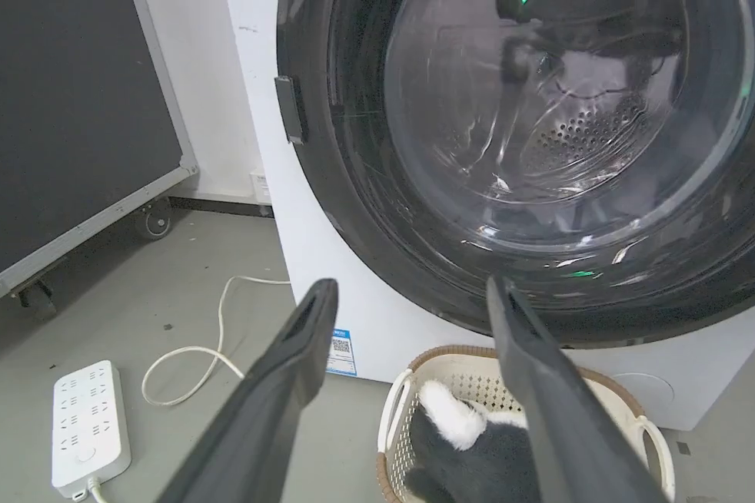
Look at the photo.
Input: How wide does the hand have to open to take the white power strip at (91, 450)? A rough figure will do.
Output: 11cm
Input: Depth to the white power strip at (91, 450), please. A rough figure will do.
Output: 54cm
